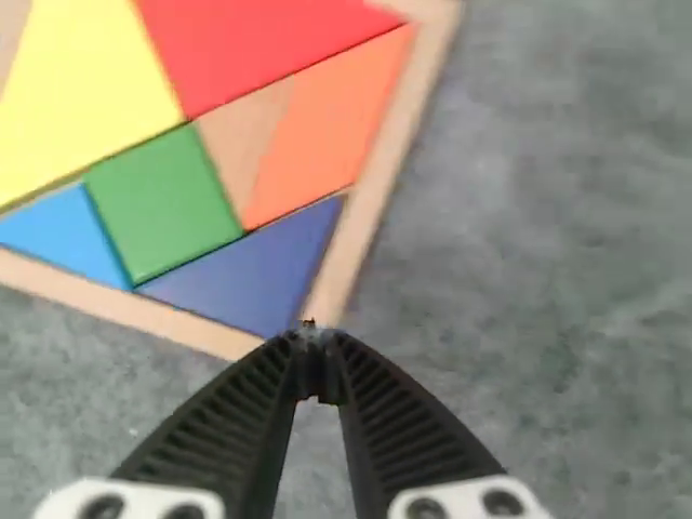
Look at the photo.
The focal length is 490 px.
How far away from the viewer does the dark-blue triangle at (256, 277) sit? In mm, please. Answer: 149
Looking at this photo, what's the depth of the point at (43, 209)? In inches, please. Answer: 5.6
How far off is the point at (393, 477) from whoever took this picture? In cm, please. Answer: 8.1
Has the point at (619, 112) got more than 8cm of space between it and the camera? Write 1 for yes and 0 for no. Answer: 1
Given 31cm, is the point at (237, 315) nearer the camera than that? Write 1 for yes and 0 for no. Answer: 1
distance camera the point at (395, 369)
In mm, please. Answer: 108
